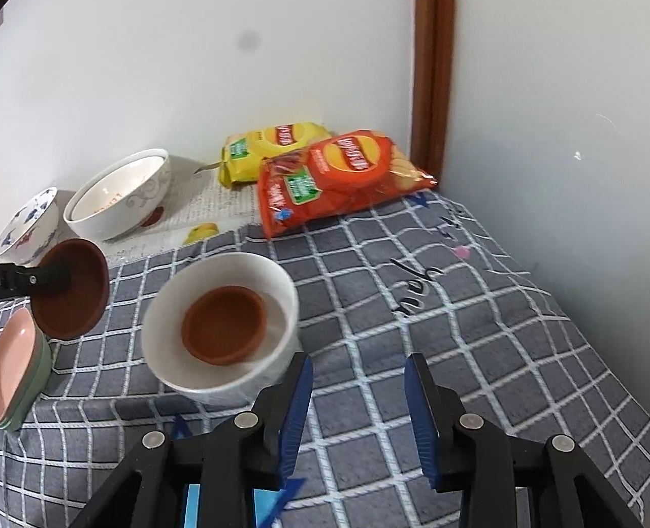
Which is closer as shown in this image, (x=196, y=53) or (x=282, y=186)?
(x=282, y=186)

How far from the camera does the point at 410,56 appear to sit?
46.8 cm

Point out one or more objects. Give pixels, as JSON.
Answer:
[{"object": "green dish", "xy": [38, 368]}]

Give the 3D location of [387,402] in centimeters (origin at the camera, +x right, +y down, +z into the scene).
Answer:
(4.3, 9.9, 20.6)

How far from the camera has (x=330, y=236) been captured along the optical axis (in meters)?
0.346

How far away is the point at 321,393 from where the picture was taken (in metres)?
0.217

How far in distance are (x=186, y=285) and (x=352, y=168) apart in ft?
0.710

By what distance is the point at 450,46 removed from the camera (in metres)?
0.403

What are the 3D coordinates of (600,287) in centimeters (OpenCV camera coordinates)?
(32.4, 2.2, 26.4)

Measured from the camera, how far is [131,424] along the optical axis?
20.3 cm

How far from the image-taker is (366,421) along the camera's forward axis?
0.197m

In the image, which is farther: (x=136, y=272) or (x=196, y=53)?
(x=196, y=53)

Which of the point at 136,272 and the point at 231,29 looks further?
the point at 231,29

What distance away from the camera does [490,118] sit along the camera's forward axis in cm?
38.9

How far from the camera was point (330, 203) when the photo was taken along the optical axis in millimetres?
333

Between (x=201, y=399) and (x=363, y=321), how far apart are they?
0.137 m

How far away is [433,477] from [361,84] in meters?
0.576

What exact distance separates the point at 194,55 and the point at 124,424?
1.682 feet
